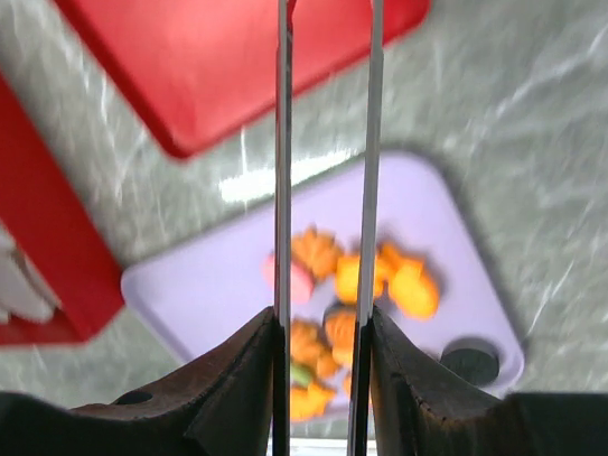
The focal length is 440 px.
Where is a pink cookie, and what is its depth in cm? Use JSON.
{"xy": [301, 280], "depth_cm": 33.2}
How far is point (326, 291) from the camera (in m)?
0.353
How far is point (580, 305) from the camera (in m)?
0.313
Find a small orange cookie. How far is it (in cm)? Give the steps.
Pixel: (314, 248)
Edges: (299, 234), (336, 267)
Apparent size = sqrt((336 - 299)**2 + (267 - 234)**2) = 50 px
True size ~ 3.7 cm
Depth = focal length * true size / apparent size = 440 * 3.7 / 50 = 32.6 cm
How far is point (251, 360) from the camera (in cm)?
10.3
